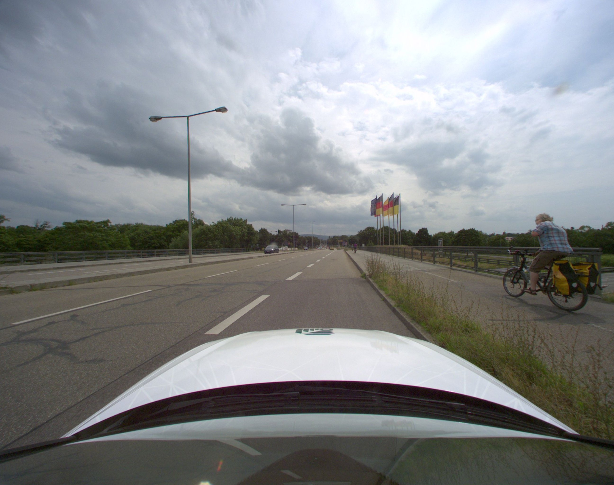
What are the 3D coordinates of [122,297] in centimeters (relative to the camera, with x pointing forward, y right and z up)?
(650, -535, -157)

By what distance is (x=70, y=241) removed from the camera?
64.2 meters

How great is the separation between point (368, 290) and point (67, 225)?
84.7 meters

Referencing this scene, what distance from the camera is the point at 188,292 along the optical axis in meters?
7.27

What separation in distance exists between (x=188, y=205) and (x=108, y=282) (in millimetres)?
7933

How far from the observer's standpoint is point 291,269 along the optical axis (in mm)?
13851

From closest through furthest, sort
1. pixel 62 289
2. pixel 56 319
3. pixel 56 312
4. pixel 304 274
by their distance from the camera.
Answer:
pixel 56 319
pixel 56 312
pixel 62 289
pixel 304 274

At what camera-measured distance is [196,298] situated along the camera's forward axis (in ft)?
21.0

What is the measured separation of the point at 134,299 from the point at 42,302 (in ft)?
6.78

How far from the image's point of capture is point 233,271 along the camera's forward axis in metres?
12.8

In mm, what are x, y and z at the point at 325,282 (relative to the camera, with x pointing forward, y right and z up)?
(9326, 568, -1639)

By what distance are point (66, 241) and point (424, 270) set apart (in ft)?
273

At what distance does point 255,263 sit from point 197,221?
62.7 m

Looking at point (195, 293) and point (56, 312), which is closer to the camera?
point (56, 312)

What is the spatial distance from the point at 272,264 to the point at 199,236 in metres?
40.7

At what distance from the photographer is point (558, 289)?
4.43 meters

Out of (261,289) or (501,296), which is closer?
(501,296)

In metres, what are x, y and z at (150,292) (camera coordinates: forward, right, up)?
(7.23, -5.07, -1.60)

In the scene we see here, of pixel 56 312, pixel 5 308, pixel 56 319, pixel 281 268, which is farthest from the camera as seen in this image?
pixel 281 268

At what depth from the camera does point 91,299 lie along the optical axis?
6289 mm

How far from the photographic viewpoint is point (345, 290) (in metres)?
7.60

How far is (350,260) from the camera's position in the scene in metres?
23.6
